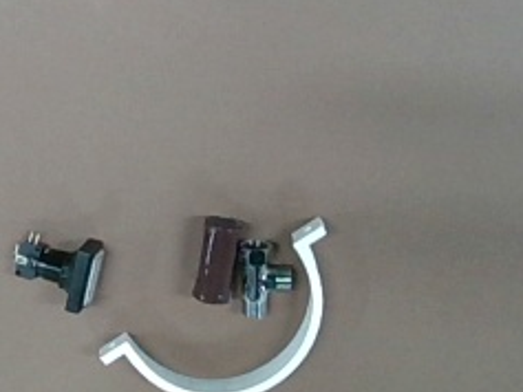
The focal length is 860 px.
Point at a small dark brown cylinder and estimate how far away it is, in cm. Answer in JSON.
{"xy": [223, 232], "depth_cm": 63.1}
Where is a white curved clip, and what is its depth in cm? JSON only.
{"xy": [206, 390], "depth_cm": 66.2}
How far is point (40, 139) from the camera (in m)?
0.65
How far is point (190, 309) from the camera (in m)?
0.67
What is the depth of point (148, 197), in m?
0.65
